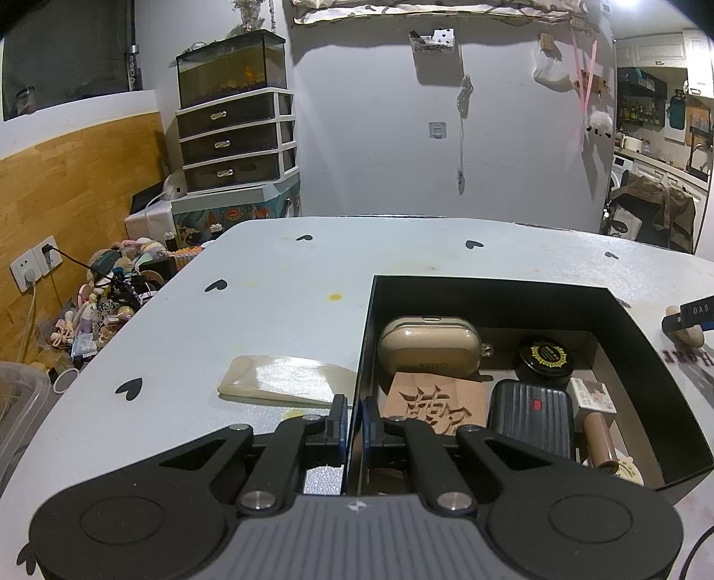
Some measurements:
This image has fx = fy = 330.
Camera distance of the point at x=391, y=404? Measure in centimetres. 20.0 centimetres
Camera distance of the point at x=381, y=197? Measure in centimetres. 107.8 centimetres
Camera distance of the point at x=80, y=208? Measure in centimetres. 68.3 centimetres
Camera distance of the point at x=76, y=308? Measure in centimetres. 64.6 centimetres
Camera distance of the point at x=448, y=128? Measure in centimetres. 90.4 centimetres
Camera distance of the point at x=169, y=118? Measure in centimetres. 94.6 centimetres
